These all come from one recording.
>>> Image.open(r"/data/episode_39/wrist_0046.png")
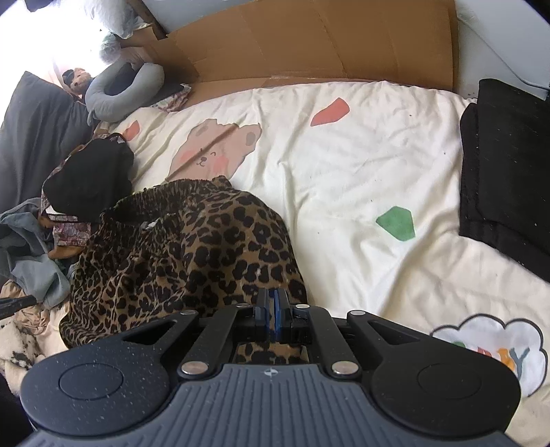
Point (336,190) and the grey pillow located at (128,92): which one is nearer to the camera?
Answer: Point (336,190).
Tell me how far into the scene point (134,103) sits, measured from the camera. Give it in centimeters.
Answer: About 63.0 centimetres.
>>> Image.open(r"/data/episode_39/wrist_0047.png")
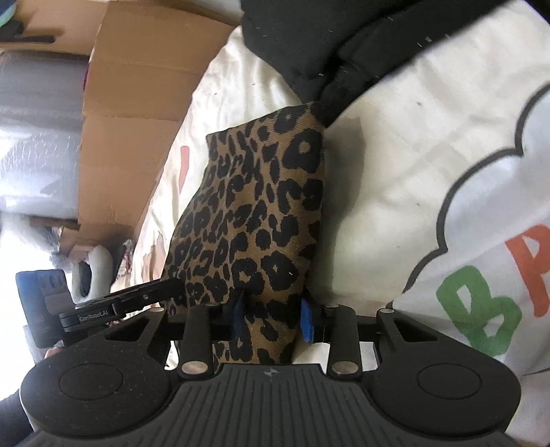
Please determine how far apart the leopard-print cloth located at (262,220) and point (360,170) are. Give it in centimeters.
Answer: About 7.0 centimetres.
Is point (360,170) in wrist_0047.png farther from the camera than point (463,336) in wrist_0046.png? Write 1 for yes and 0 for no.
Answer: 0
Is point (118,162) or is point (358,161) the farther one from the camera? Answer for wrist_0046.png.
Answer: Point (118,162).
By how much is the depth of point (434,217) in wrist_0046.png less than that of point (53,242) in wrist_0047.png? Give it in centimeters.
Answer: 42.2 centimetres.
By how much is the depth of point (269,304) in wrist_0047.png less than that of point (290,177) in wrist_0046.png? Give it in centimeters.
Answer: 22.7 centimetres.
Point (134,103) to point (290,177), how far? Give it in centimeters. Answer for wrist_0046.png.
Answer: About 59.8 centimetres.
